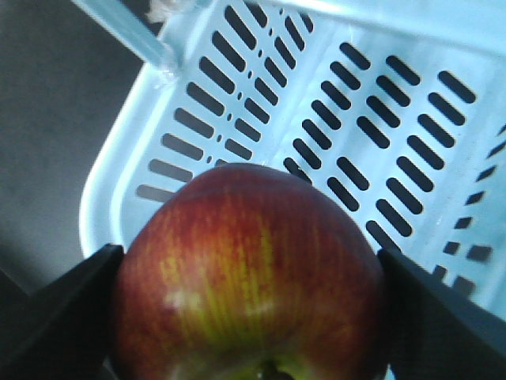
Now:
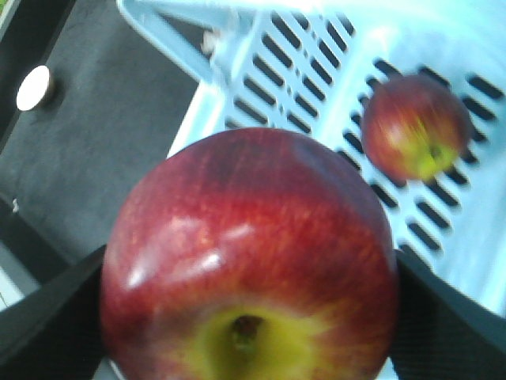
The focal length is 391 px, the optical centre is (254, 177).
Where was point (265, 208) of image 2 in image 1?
moved
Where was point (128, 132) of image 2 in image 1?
[47, 94]
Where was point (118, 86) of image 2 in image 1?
[34, 35]
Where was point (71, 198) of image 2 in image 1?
out of view
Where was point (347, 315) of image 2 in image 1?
moved
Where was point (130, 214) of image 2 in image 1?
moved
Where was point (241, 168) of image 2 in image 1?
moved
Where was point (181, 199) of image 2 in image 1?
moved
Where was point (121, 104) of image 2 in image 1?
[38, 58]
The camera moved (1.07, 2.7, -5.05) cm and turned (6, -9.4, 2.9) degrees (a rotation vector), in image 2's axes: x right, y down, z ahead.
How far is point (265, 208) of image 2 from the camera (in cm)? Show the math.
Same point in image 1: it moved, so can't triangulate
Depth ≈ 8.3 cm
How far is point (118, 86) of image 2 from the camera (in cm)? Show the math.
Same point in image 1: (34, 35)
Lens distortion: small
Without the rotation = (34, 35) rotated by (-6, 9.4, -2.9) degrees = (112, 97)
Disparity in y = 97 - 86 = 11 px
Pixels from centre = 97 - 177 = -80 px
Depth = (focal length · move down - pixels from centre · move ahead) / disparity = (391 · 2.7 - (-80) · (-5.05)) / 11 = (1055.7 - 404) / 11 = 651.7 / 11 = 59.2 cm
